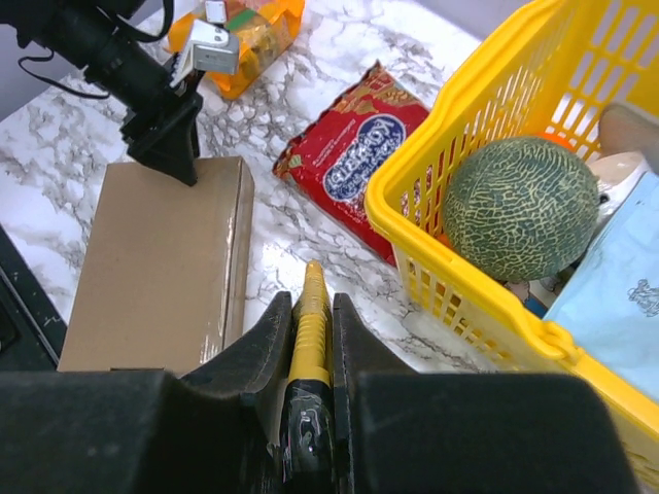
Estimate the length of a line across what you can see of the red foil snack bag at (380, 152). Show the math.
Real size ~ 18.5 cm
Edges: (333, 215), (420, 102)
Apparent size = sqrt((420 - 333)**2 + (215 - 102)**2) = 143 px
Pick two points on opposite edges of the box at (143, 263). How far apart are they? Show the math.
Real size ~ 19.0 cm
Edges: (85, 258), (246, 272)
Apparent size = sqrt((246 - 85)**2 + (272 - 258)**2) = 162 px
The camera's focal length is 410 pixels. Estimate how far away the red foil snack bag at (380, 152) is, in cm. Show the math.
Distance from the camera = focal length * real size / apparent size = 410 * 18.5 / 143 = 53.0 cm
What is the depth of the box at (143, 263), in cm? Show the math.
Distance from the camera = focal length * real size / apparent size = 410 * 19.0 / 162 = 48.1 cm
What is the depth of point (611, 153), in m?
0.420
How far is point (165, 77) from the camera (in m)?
0.407
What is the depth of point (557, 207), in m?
0.283
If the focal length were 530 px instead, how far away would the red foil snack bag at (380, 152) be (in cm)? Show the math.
Distance from the camera = focal length * real size / apparent size = 530 * 18.5 / 143 = 68.6 cm
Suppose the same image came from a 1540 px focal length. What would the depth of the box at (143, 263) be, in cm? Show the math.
Distance from the camera = focal length * real size / apparent size = 1540 * 19.0 / 162 = 180.6 cm
